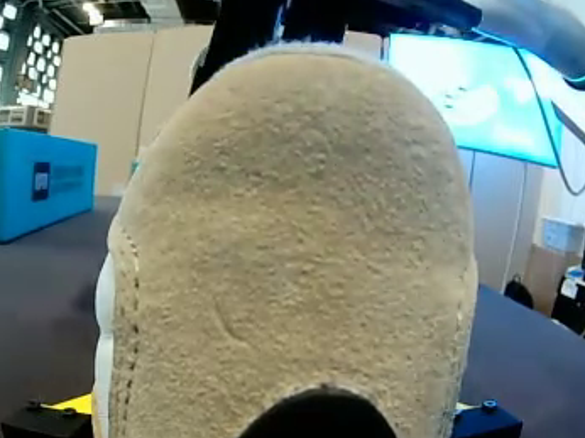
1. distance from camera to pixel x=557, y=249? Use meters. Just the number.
2.286
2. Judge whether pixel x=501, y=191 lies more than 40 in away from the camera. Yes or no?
yes
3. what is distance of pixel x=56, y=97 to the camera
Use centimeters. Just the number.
220.5
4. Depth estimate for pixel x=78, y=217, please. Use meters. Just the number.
0.560
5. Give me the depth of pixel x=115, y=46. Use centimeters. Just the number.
219.4
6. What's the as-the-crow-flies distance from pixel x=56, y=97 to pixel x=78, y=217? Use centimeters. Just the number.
236.8
